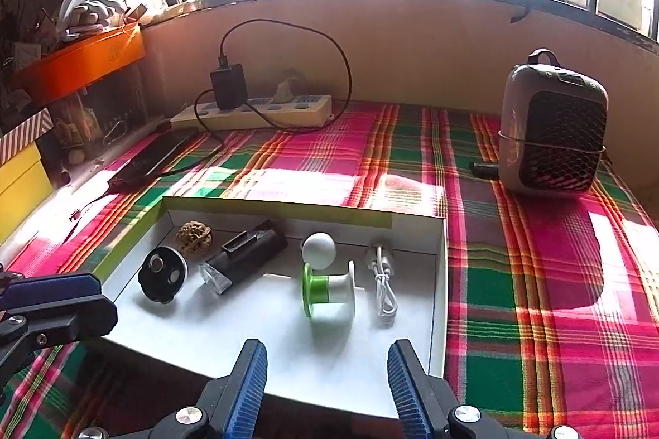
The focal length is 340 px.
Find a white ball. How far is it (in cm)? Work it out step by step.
Pixel: (317, 249)
Edge pixels: (301, 251), (336, 251)
Span in the image = 336 − 301 = 35 px
True span ≈ 2.4 cm
Depth = focal length × true span / span in the image = 340 × 2.4 / 35 = 23.3 cm
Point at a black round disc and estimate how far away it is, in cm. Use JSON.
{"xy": [163, 274], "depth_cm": 23.5}
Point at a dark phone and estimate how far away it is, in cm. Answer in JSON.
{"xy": [159, 157], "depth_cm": 40.5}
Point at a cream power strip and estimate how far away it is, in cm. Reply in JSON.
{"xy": [263, 105], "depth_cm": 47.7}
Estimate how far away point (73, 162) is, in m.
0.488
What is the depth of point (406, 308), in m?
0.218
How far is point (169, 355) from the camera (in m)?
0.205
